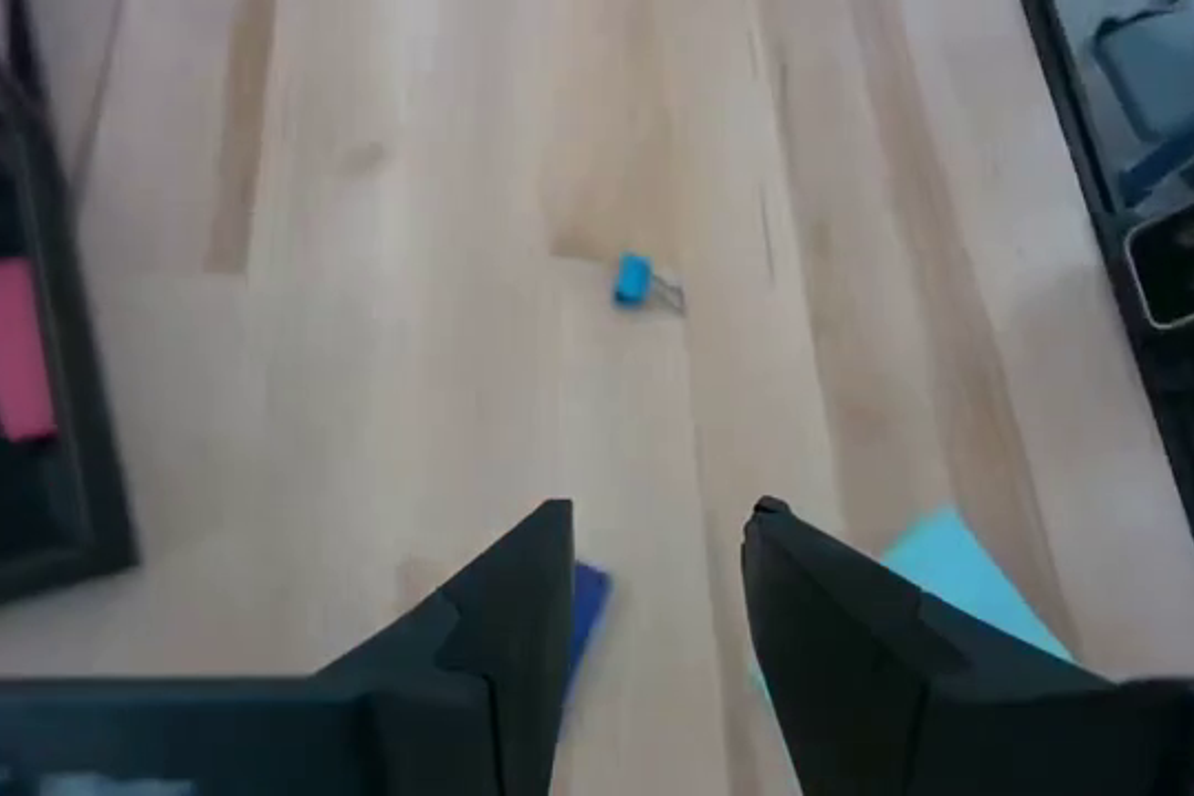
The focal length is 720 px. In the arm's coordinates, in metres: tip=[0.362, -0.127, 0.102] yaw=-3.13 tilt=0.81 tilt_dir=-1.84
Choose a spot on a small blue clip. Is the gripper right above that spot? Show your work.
Small blue clip: at (635, 279)
Where the gripper would land: (534, 617)
Gap right in the picture ≈ 0.027 m
Gap up in the picture ≈ 0.106 m
Picture right, in the arm's axes = (cos(yaw), sin(yaw)) = (cos(-3.13), sin(-3.13)) = (-1.000, -0.012)
Picture up, in the arm's axes = (-sin(yaw), cos(yaw)) = (0.012, -1.000)
Move = gap right × picture right + gap up × picture up = 0.027 × (-1.000, -0.012) + 0.106 × (0.012, -1.000) = (-0.026, -0.106) m
New position = tip + move = (0.362, -0.127) + (-0.026, -0.106) = (0.336, -0.233) m
Distance to move = √((-0.026)² + (-0.106)²) = 0.109 m
Lined up (within 0.02 m)? 0.109 ≥ 0.02, so no
